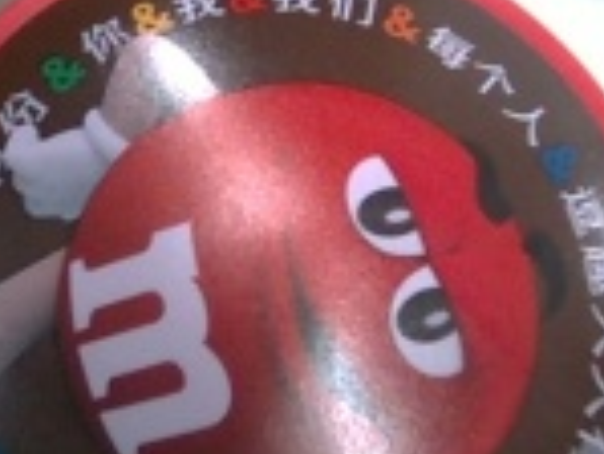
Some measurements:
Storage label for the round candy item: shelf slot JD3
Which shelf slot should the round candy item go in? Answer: Slot JD3
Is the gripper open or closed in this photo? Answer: Can't tell, no gripper is visible
How far away does the point at x=561, y=192 sit from the point where this was shot? Give it in centimeters. Answer in a sentence. Answer: The image puts the point at x=561, y=192 at a depth of 7.3 centimetres.
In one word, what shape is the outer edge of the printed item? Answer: Round
The tin at x=273, y=301 closer than 3 centimetres to the lens? Answer: No.
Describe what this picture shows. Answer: It is a close-up of a round item with a red rim, printed with a red candy character marked with a white letter m and surrounded by Chinese characters and colourful ampersands on a brown background.
